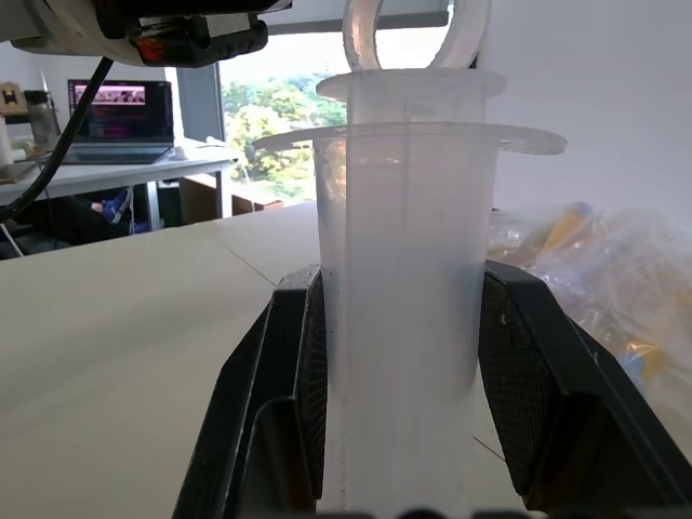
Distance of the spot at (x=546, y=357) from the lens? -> 6.1 cm.
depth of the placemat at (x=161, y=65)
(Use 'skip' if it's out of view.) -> skip
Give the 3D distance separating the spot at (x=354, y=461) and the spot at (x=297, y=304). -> 4.1 cm.
